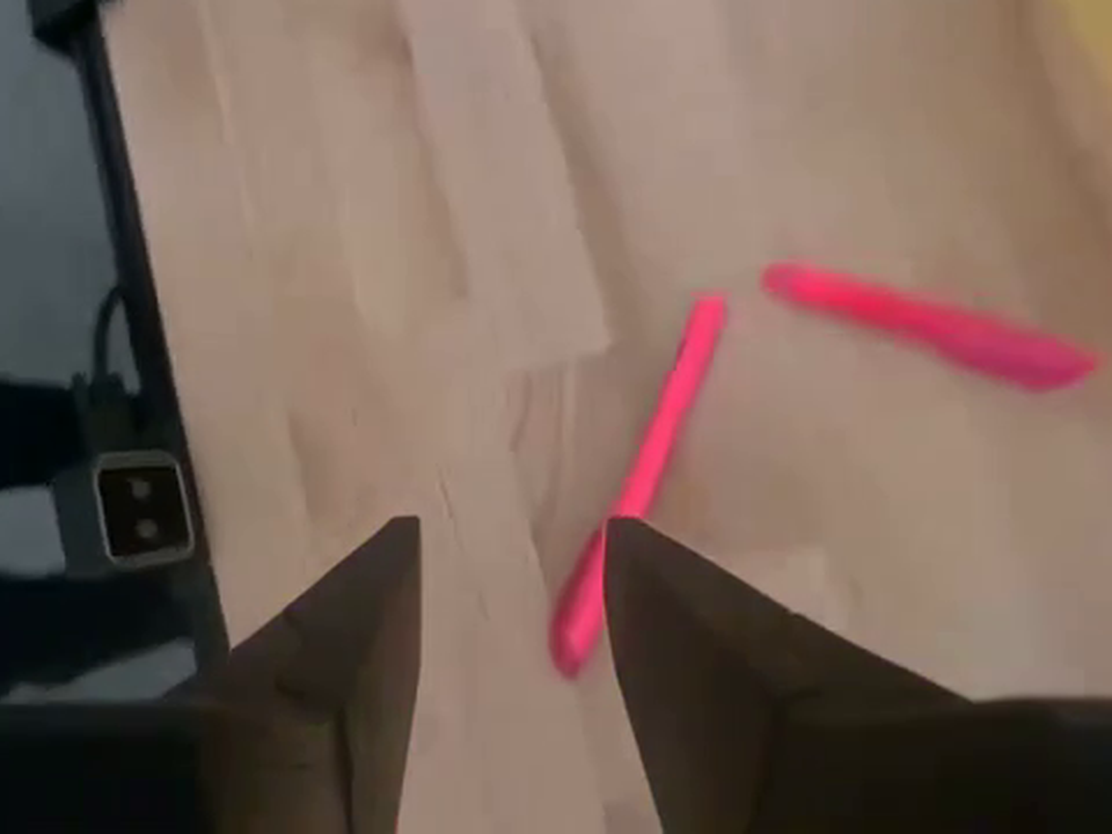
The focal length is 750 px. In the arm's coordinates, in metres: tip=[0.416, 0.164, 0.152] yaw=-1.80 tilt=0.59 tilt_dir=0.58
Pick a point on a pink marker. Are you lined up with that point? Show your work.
Pink marker: pixel (1006, 350)
Where the gripper would land: (684, 489)
Offset right in the picture ≈ 0.090 m
Offset up in the picture ≈ 0.042 m
Picture right, in the arm's axes = (cos(yaw), sin(yaw)) = (cos(-1.80), sin(-1.80)) = (-0.227, -0.974)
Picture up, in the arm's axes = (-sin(yaw), cos(yaw)) = (0.974, -0.227)
Move = offset right × picture right + offset up × picture up = 0.090 × (-0.227, -0.974) + 0.042 × (0.974, -0.227) = (0.020, -0.097) m
Target = tip + move = (0.416, 0.164) + (0.020, -0.097) = (0.436, 0.067) m
Length of the move = √(0.020² + (-0.097)²) = 0.099 m
Lined up (within 0.02 m)? 0.099 ≥ 0.02, so no
